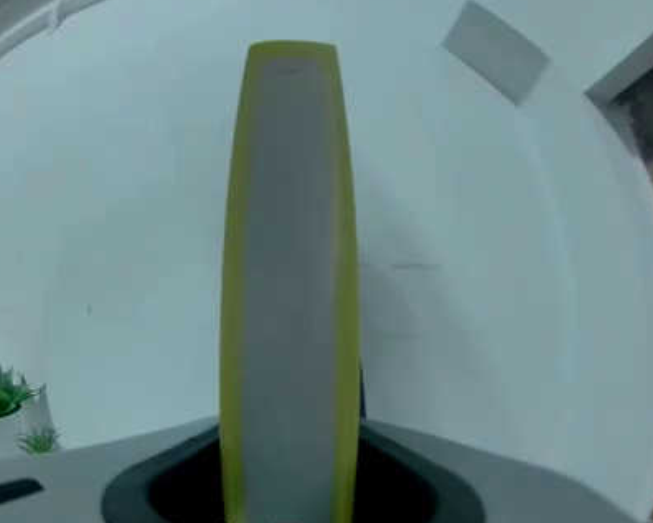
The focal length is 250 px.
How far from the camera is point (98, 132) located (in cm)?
33.2

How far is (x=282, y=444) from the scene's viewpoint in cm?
6.8

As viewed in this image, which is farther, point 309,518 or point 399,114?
point 399,114

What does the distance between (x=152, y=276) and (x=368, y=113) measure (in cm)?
42.9

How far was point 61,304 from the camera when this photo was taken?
0.826 ft

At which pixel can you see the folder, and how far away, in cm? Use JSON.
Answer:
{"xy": [292, 325], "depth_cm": 7.9}

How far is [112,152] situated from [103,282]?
0.231 m

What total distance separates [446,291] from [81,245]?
555 millimetres

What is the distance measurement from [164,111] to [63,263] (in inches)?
12.10

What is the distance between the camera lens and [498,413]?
317 mm

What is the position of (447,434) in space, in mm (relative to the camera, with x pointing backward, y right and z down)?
(-296, 184, 242)

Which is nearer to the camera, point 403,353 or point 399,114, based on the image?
point 403,353

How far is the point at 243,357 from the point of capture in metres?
0.074

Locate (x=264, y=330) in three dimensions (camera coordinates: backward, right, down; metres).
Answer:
(-0.077, -0.020, 0.023)

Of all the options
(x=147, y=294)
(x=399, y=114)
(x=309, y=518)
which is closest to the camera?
(x=309, y=518)

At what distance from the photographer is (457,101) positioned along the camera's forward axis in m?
0.465

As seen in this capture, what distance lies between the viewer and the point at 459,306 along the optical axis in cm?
34.6

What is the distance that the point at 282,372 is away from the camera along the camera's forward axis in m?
0.075
